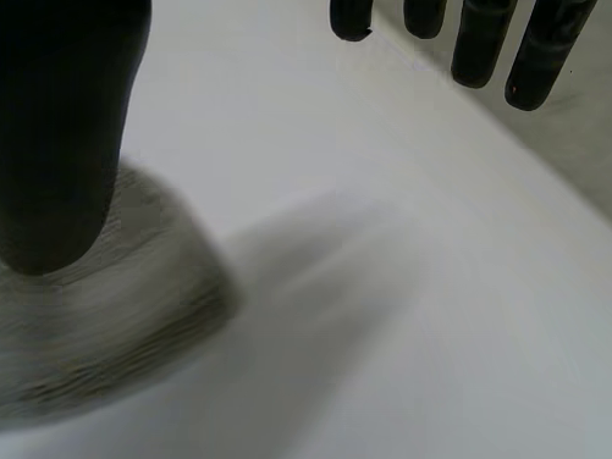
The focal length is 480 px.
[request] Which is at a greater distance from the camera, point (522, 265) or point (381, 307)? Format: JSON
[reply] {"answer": "point (522, 265)"}
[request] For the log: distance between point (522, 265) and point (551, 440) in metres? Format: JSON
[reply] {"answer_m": 0.161}
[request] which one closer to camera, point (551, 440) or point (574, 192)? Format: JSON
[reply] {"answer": "point (551, 440)"}
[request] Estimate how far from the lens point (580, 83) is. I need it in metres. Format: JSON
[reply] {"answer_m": 0.540}
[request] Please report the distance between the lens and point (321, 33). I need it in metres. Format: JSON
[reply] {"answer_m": 0.552}
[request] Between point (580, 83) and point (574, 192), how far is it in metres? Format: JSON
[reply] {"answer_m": 0.132}
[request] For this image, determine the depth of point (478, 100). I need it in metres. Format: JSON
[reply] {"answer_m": 0.621}
